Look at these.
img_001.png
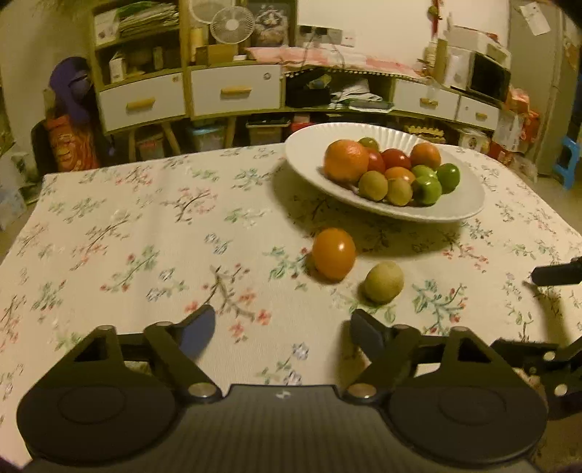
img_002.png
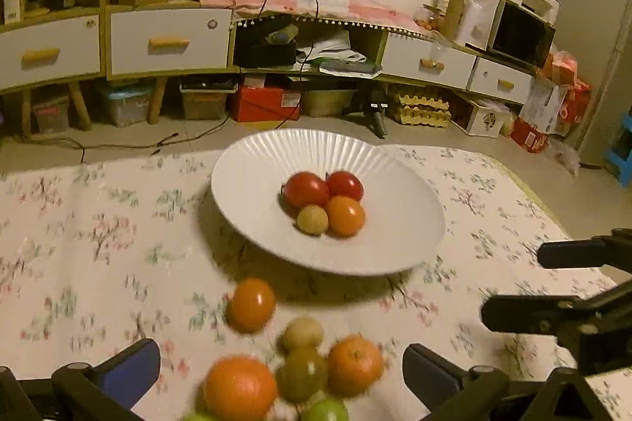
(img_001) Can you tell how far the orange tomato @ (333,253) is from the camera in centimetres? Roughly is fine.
17 cm
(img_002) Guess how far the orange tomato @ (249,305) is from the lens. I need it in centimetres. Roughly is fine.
24 cm
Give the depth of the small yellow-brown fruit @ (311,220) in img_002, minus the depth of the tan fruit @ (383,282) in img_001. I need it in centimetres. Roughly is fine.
16 cm
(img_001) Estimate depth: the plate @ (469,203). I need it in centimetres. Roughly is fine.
20 cm
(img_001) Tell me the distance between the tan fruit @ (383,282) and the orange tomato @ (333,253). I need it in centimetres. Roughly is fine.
4 cm
